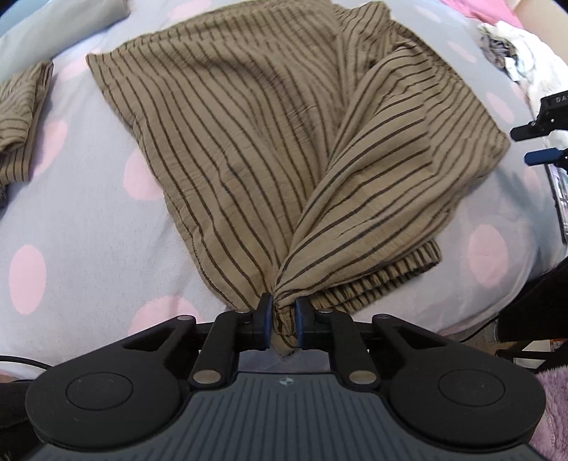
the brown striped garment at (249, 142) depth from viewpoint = 21.9 cm
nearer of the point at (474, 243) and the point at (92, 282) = the point at (92, 282)
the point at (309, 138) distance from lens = 22.8 cm
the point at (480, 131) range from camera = 26.4 cm
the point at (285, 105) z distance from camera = 23.5 cm
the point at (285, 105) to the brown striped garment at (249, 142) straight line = 5.9 cm
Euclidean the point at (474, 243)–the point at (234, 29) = 39.4 cm
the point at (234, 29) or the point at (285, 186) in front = the point at (285, 186)
